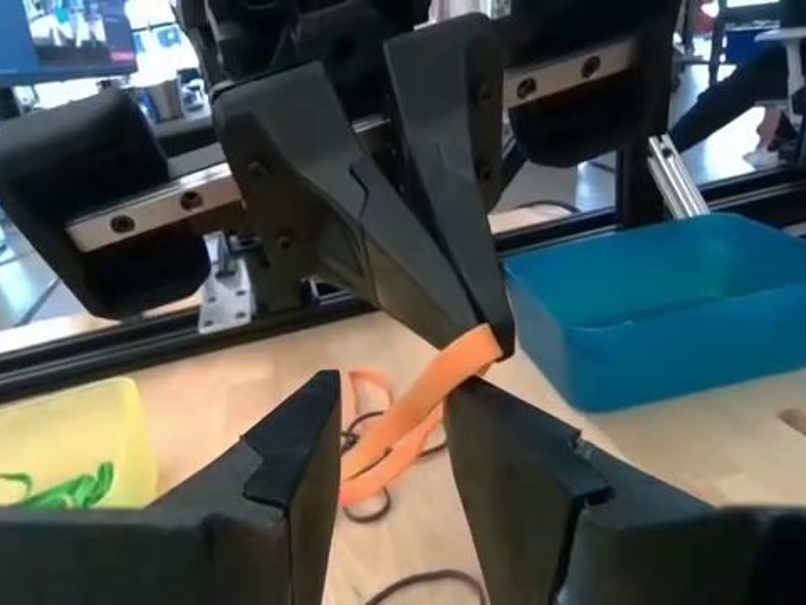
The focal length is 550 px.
- To avoid a collision with the blue basket at (x=687, y=320), should the gripper sidestep left or right?
= left
- what side of the shallow yellow plastic basket at (x=49, y=437) is the gripper on, horizontally speaking, in this image?
= right
- Would a 10 inches advance along the gripper axis move the fingertips beyond the level of the blue basket at (x=687, y=320)? (yes/no)
= yes
- Measured from the blue basket at (x=687, y=320), is the shallow yellow plastic basket at (x=49, y=437) up or down in the camera frame?
= down
